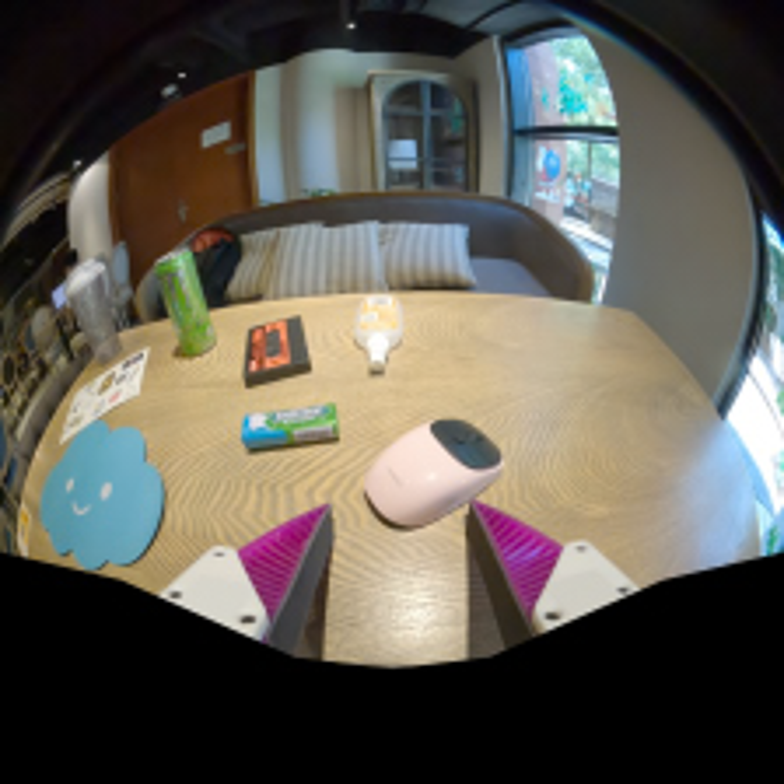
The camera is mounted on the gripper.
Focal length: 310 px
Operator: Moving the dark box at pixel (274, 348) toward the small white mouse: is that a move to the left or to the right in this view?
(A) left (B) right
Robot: B
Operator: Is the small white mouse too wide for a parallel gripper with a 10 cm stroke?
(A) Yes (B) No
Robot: B
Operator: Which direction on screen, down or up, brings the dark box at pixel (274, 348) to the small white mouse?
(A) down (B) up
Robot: A
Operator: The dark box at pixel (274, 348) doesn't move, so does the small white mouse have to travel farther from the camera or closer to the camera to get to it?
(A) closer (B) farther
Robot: B
